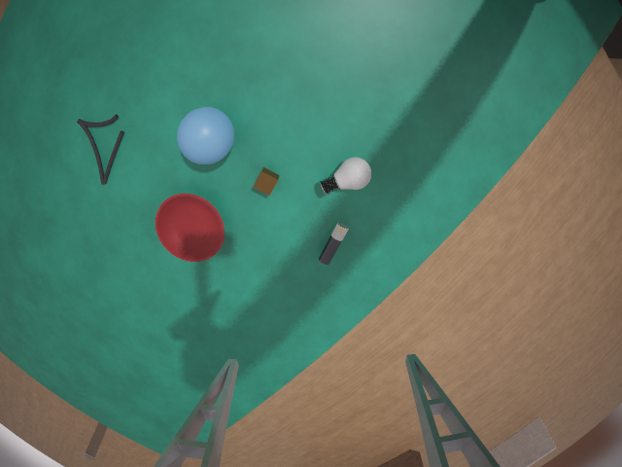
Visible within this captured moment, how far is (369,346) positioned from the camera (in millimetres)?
1372

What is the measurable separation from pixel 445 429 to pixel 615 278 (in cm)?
146.0

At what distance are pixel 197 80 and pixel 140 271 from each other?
25.5 cm

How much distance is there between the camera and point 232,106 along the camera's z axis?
1.014 ft

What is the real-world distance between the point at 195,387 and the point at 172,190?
1.139 ft

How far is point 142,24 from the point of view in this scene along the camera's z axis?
0.263m

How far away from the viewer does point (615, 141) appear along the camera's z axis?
3.204 feet

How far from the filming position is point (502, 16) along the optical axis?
0.866 feet

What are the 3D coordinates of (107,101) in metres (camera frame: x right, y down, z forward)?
(-0.231, -0.149, 0.296)

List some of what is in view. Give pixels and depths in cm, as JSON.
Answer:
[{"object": "ball", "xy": [205, 135], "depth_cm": 26.8}, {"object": "bulb", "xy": [349, 176], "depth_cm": 31.3}, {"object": "battery", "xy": [333, 243], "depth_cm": 36.2}, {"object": "bowl", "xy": [190, 227], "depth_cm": 36.0}, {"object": "cube", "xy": [266, 181], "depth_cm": 32.4}]

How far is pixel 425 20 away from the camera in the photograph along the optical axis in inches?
10.74

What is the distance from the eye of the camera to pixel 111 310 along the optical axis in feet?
1.368

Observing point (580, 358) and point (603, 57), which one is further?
point (580, 358)

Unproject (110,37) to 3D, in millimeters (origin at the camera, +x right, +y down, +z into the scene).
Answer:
(-223, -217, 265)

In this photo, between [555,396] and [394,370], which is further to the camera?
[555,396]

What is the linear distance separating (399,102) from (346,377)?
1.423 m

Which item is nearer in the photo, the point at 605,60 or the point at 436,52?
the point at 436,52

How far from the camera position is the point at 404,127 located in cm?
32.3
